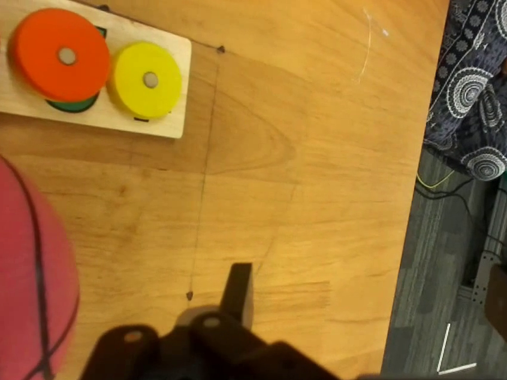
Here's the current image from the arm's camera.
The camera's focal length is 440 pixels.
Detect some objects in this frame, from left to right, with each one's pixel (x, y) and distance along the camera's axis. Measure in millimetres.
1. orange disc: [60, 54], 179 mm
2. yellow disc: [145, 79], 212 mm

